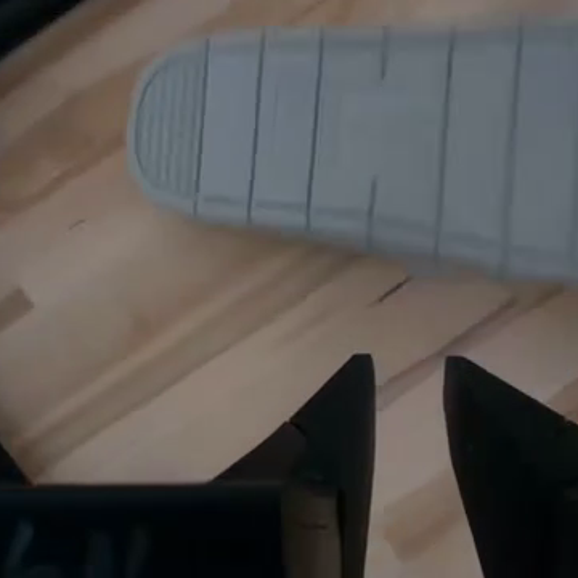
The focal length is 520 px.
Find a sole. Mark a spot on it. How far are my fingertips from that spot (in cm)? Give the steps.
Where the fingertips would meet: pixel (409, 384), depth ≈ 11.0 cm
Sole: pixel (440, 153), depth ≈ 20.5 cm
Forward = object depth - fingertip depth = 20.5 - 11.0 = 9.5 cm
Right of the fingertips ≈ 2.1 cm
Down from the fingertips ≈ -7.4 cm
Total distance = sqrt(forward^2 + right^2 + down^2) = sqrt(9.5^2 + 2.1^2 + (-7.4)^2) = 12.2 cm
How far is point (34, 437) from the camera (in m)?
0.265
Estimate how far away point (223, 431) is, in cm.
26.8
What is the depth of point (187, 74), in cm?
22.6
